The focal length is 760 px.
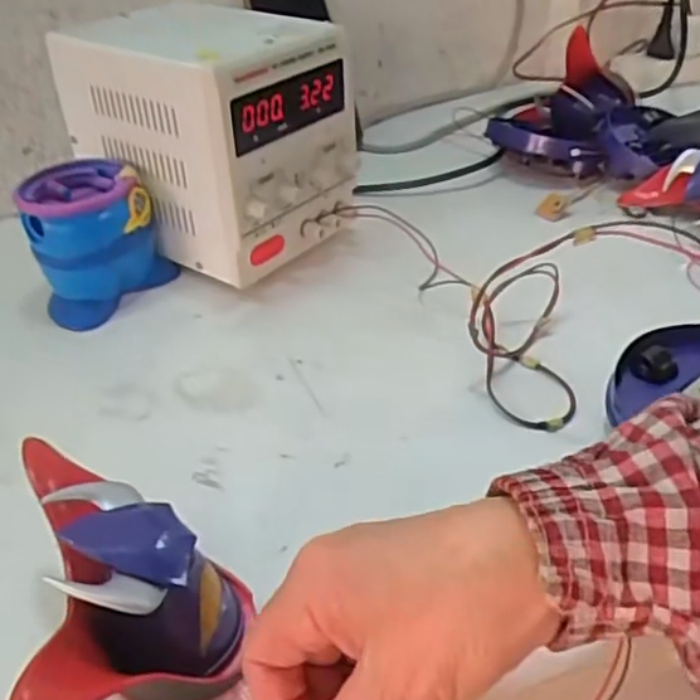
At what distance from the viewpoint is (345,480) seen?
378 mm

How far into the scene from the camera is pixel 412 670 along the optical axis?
21.8 cm

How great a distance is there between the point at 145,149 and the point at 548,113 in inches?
15.33

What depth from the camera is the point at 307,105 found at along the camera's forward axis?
0.504 metres

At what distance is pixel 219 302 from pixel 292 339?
0.070 meters

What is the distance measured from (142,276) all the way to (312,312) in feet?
0.397

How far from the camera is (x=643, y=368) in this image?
403mm

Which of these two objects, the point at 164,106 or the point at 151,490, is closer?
the point at 151,490

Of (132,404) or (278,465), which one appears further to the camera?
(132,404)

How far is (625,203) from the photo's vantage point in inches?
23.80

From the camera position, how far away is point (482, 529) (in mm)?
227

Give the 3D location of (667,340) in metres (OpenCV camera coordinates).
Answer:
(0.173, -0.005, 0.413)

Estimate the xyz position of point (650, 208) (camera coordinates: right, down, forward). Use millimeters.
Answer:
(233, -110, 588)

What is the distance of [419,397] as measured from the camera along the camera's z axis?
428mm

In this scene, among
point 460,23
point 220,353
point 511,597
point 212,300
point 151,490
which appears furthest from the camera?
point 460,23

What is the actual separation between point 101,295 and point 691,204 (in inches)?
17.01

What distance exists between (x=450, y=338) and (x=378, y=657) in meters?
0.275

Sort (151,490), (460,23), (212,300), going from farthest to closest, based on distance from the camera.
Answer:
(460,23) > (212,300) > (151,490)

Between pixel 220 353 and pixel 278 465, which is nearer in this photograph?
pixel 278 465

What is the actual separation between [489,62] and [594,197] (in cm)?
28.6

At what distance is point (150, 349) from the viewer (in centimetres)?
46.9

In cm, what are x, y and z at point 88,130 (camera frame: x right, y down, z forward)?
(-18.2, -15.3, 53.0)

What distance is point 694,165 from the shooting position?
56.7cm
